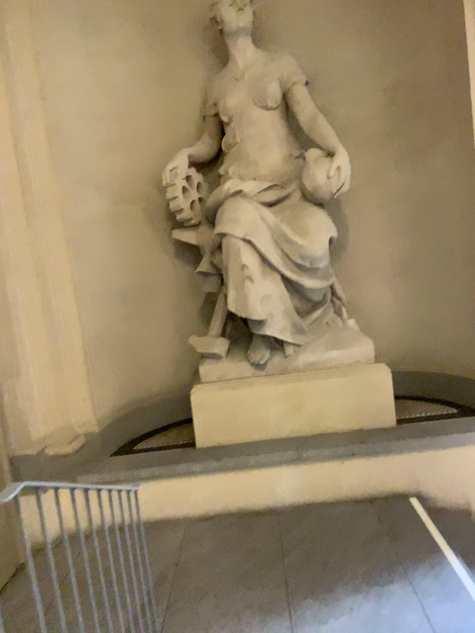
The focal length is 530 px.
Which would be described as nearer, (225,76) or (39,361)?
(39,361)

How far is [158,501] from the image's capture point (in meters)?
4.03

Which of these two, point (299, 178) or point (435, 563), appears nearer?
point (435, 563)

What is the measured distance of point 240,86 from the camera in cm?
437

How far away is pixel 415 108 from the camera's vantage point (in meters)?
4.31

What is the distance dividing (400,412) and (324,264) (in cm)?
146

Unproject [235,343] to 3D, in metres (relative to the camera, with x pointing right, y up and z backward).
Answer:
(-0.03, -0.24, -4.37)

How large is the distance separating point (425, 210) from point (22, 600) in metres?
4.12

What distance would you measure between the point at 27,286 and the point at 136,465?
5.13 ft

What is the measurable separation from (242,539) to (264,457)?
0.58 m

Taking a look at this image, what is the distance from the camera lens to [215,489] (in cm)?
399

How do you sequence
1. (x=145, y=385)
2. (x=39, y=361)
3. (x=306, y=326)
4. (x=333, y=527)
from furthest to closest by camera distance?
1. (x=145, y=385)
2. (x=306, y=326)
3. (x=39, y=361)
4. (x=333, y=527)

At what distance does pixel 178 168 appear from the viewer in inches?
172

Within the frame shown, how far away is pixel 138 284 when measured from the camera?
482cm

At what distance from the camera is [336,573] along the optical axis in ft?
10.3

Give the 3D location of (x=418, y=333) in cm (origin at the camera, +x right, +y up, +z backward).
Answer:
(162, -17, -476)

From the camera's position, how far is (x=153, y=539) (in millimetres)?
3752

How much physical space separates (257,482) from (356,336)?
1.40 m

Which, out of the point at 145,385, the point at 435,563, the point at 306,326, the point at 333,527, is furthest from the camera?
the point at 145,385

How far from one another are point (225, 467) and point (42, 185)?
2.51 m

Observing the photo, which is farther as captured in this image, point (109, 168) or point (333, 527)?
point (109, 168)

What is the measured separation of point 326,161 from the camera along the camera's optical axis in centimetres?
391

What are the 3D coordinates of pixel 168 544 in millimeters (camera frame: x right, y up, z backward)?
(-491, -1604, -3697)
